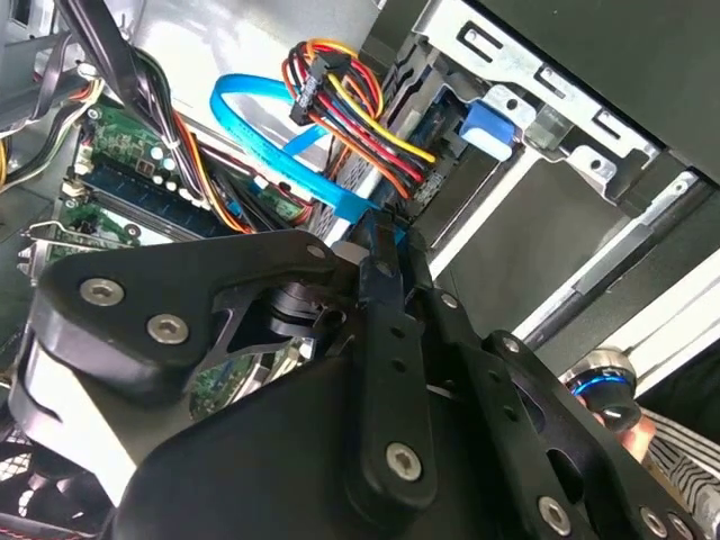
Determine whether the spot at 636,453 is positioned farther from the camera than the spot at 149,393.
yep
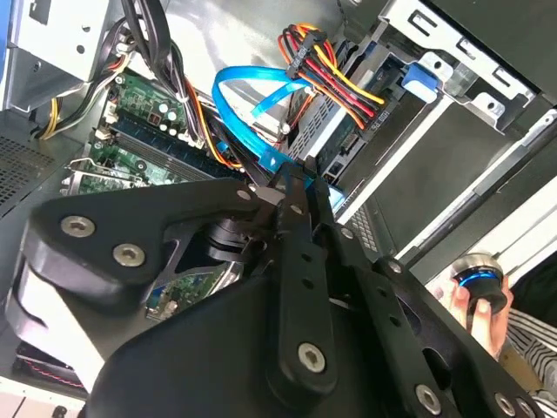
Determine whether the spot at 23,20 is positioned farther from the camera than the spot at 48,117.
nope
